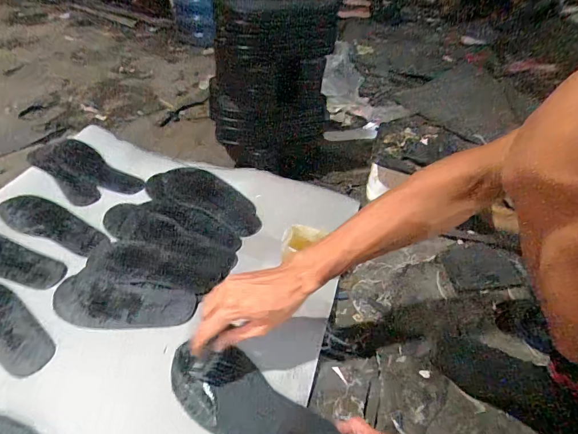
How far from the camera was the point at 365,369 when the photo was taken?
54.4cm

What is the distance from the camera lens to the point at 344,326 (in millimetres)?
613

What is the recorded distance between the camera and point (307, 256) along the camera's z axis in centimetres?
46.7

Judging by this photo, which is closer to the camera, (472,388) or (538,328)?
(472,388)

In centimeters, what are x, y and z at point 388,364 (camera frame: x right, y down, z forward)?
(15.5, 23.0, 55.9)

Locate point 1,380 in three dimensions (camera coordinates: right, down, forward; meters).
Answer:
(-0.401, 0.228, 0.500)

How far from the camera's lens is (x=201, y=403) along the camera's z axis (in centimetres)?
46.8

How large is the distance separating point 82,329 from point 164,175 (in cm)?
39.2

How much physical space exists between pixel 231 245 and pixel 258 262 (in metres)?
0.079

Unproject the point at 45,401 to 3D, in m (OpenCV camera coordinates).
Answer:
(-0.328, 0.249, 0.482)

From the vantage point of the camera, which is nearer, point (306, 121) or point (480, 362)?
point (480, 362)

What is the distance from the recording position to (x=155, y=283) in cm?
61.3

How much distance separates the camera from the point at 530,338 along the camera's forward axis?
61.5 centimetres

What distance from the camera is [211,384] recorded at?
1.577 feet

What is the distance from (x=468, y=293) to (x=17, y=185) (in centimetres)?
91.2

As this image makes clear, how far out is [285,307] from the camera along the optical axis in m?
0.447

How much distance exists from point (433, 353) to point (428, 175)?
323mm

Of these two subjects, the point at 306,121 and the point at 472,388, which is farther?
the point at 306,121

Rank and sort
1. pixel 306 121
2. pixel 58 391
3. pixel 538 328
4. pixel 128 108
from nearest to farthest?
pixel 58 391 < pixel 538 328 < pixel 306 121 < pixel 128 108

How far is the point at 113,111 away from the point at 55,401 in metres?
0.845

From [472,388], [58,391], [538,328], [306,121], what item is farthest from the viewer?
[306,121]

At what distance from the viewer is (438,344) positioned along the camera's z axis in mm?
605

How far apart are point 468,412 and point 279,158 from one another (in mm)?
622
